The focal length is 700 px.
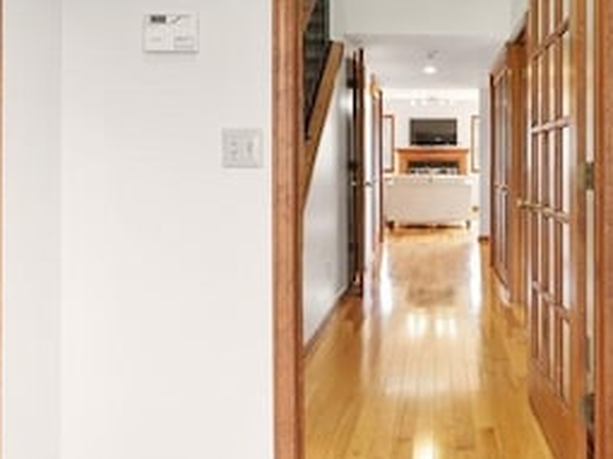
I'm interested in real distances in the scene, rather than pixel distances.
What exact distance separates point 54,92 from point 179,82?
0.32 metres

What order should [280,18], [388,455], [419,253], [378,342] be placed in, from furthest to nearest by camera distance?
[419,253] → [378,342] → [388,455] → [280,18]

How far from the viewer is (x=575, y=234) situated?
2.06 metres

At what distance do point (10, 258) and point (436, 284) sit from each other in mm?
4438

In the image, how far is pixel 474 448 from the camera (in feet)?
8.37

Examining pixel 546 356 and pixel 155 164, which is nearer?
pixel 155 164

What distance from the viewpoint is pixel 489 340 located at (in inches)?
158

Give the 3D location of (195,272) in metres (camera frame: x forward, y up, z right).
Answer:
(2.05, -0.11, -0.28)

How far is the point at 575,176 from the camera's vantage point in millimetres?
2042

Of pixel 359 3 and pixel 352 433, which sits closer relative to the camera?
pixel 352 433

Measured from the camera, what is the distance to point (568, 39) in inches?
83.7

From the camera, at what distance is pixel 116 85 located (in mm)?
2030

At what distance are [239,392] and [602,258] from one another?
108 cm

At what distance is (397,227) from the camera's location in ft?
36.7

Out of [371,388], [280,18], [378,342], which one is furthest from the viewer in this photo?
[378,342]

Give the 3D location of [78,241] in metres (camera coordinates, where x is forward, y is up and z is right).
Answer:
(2.10, -0.02, -0.59)

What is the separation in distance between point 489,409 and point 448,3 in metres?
3.10

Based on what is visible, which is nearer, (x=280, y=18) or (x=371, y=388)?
(x=280, y=18)

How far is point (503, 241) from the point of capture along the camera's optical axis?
222 inches

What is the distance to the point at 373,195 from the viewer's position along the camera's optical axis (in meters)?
7.42

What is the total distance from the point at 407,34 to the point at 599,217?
3.47m

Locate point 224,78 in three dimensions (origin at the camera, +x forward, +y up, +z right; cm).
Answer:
(197, 42, -21)

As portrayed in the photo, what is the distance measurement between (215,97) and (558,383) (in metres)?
1.48
